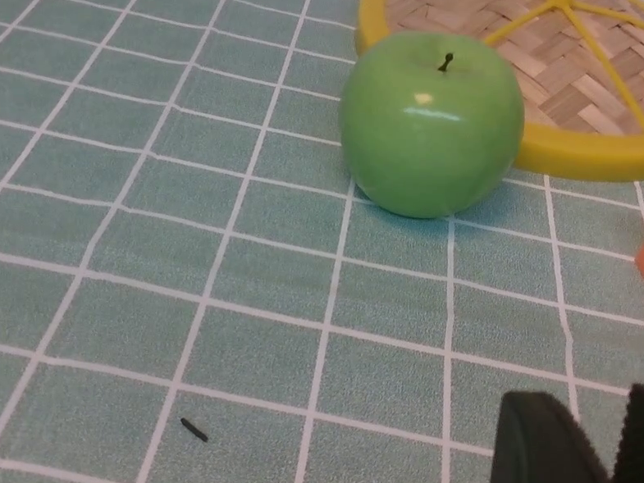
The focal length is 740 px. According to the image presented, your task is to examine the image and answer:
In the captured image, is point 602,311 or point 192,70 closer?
point 602,311

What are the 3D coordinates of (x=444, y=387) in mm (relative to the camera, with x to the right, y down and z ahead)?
(45, 53, 270)

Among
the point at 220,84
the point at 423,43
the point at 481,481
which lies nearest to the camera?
the point at 481,481

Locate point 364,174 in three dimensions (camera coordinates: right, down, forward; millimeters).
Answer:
(18, -28, 313)

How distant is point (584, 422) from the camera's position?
0.270 meters

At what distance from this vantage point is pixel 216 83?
382 millimetres

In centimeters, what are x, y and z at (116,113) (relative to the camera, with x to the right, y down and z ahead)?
(-9.7, -6.0, 35.0)

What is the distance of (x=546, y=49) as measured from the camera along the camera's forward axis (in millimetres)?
402

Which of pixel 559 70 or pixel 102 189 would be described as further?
pixel 559 70

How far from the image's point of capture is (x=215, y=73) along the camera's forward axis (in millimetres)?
387

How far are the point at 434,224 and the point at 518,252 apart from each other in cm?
3.9

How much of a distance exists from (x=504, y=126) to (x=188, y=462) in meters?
0.176

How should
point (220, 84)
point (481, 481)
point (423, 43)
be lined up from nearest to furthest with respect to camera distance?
point (481, 481), point (423, 43), point (220, 84)

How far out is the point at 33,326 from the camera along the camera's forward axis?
10.09 inches

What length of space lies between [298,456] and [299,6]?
0.298 meters

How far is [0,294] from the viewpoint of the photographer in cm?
26.3

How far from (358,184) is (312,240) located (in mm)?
34

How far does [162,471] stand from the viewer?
227 mm

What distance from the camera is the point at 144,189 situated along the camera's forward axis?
1.037 ft

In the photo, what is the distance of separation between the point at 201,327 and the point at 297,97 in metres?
0.160

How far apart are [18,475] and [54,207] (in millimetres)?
118

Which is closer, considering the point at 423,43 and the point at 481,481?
the point at 481,481

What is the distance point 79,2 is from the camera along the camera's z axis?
1.349 feet
